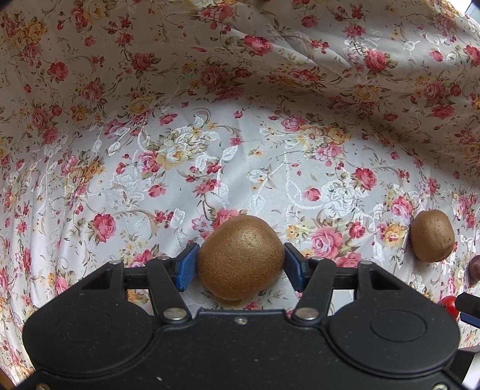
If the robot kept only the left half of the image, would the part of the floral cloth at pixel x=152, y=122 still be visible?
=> yes
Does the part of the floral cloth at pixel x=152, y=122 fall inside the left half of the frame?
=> yes
